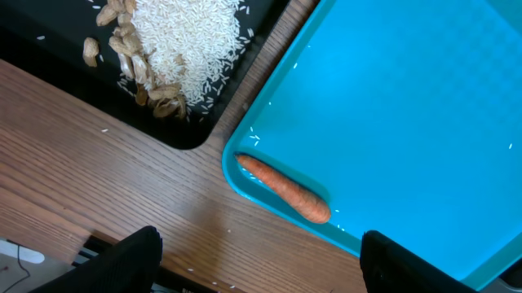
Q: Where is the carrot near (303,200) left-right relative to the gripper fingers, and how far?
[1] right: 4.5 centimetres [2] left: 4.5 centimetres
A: 1
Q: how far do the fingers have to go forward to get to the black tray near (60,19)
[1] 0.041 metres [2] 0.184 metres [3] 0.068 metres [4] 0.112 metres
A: 2
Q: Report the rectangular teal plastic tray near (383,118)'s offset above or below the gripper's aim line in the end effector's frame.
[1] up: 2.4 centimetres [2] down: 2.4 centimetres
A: 2
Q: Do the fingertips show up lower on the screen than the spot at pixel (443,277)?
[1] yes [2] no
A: 2
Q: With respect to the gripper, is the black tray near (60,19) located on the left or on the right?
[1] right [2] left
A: 2
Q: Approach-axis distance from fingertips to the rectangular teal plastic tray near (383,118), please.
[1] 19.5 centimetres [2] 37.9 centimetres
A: 1
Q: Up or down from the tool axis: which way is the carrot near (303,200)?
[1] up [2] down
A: 2
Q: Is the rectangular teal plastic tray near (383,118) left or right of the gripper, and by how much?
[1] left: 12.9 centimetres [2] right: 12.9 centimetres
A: 2
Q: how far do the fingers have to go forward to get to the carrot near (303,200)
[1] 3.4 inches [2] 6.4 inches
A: 2
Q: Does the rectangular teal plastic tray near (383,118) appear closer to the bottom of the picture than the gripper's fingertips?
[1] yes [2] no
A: 2
